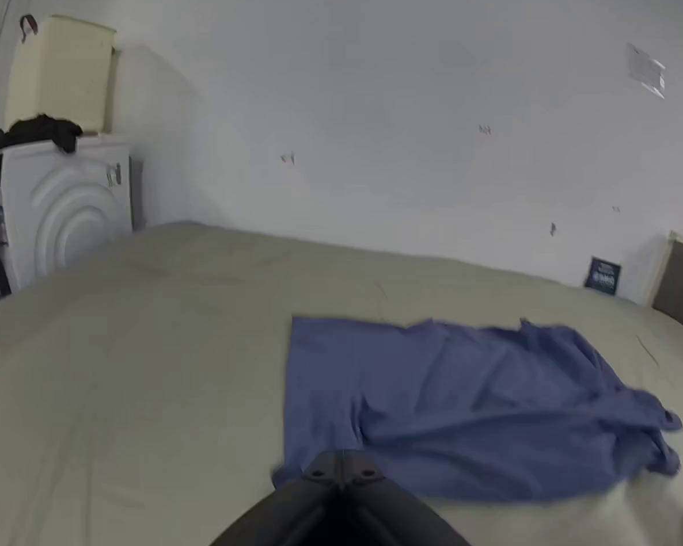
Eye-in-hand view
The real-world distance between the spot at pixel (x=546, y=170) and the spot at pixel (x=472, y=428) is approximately 103 centimetres.
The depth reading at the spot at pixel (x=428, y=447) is 29 centimetres.
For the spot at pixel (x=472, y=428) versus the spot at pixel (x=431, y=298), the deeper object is the spot at pixel (x=431, y=298).
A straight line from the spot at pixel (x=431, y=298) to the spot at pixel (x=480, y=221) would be 54 centimetres long.
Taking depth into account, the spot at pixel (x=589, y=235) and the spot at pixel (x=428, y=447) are 118 centimetres apart.
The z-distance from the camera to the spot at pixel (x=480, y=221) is 107 centimetres.
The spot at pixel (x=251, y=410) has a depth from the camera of 33 centimetres.
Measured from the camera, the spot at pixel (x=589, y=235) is 102 centimetres away.
